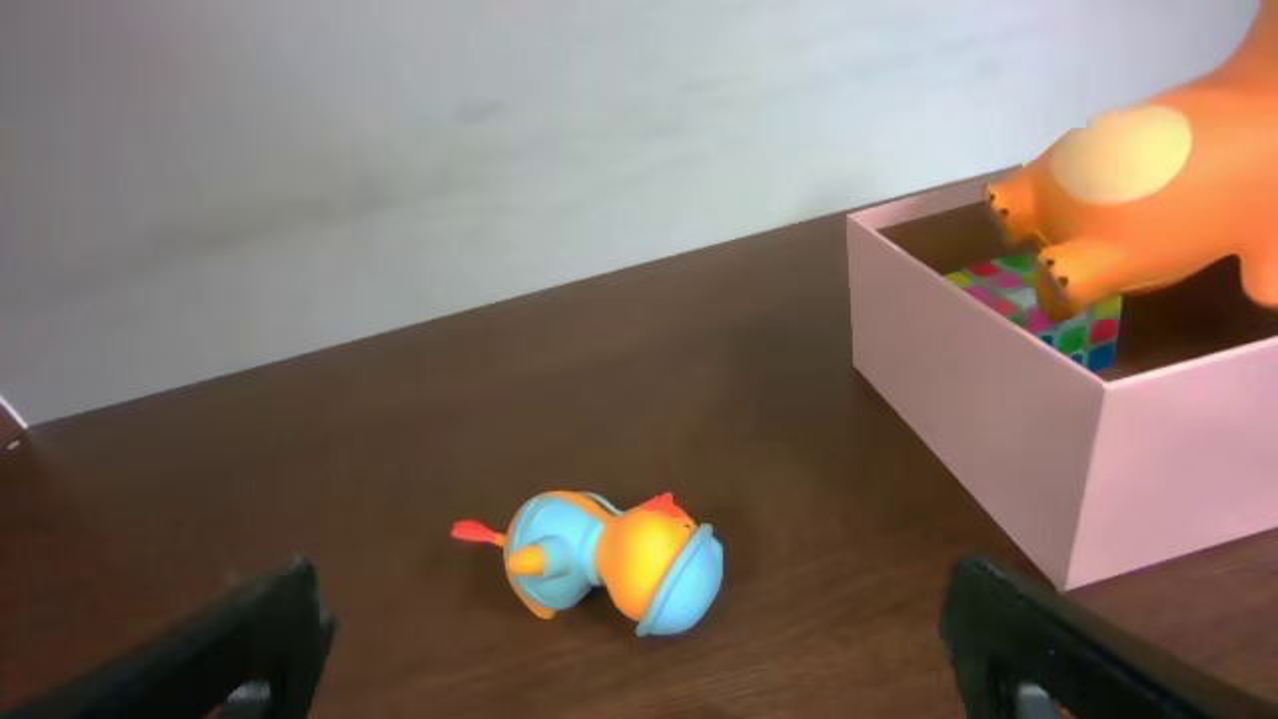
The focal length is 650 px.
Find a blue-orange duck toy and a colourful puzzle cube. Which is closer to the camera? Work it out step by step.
Blue-orange duck toy: pixel (580, 546), depth ≈ 27.8 cm
Colourful puzzle cube: pixel (995, 280), depth ≈ 35.8 cm
Depths: 27.8 < 35.8
Answer: blue-orange duck toy
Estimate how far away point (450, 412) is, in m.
0.474
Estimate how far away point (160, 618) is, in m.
0.358
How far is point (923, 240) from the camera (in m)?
0.368
